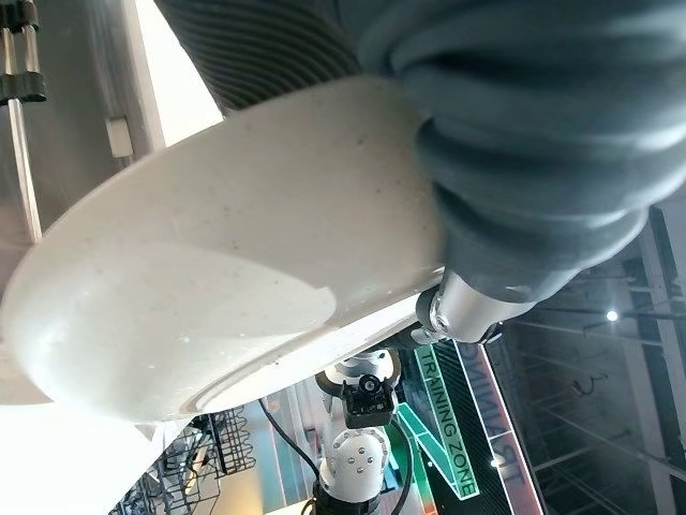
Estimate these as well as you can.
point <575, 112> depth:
5.1 centimetres
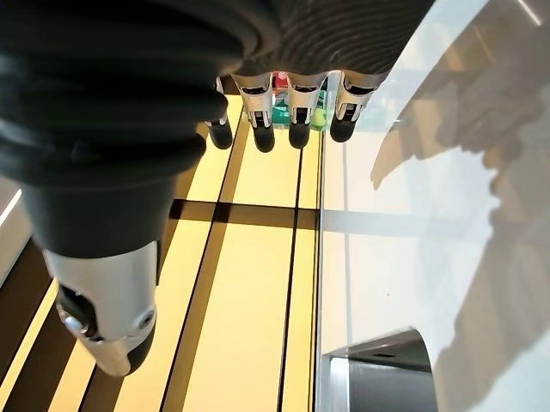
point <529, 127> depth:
6.6 centimetres
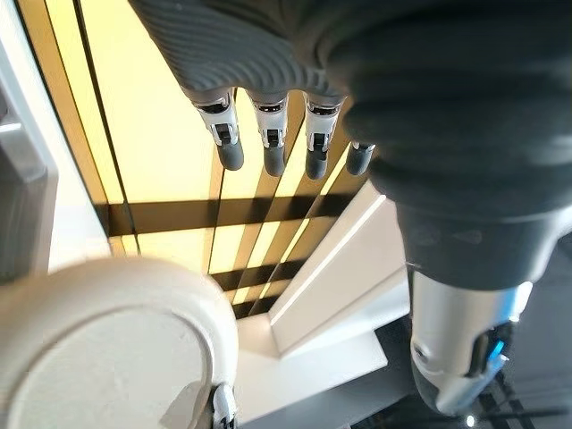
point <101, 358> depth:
18.2 centimetres
